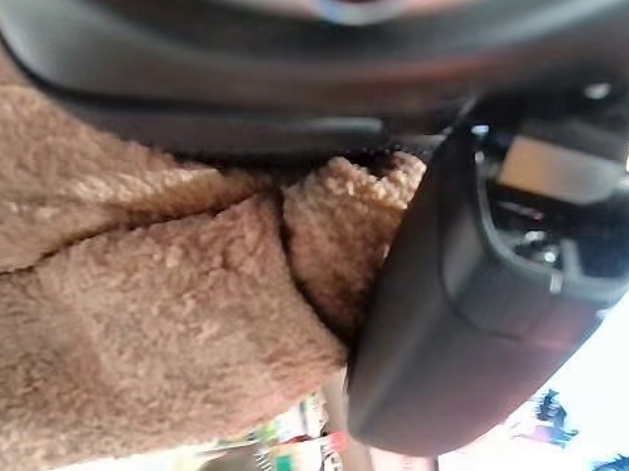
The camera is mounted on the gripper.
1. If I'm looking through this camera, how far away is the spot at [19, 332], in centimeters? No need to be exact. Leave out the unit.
10
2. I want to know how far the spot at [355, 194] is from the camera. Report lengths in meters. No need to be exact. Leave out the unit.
0.08
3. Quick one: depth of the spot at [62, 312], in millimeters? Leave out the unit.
95
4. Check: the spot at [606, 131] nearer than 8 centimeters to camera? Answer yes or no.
Yes.
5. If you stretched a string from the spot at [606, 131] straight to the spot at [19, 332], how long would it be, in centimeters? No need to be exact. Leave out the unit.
13
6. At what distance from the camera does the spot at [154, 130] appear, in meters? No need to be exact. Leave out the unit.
0.07
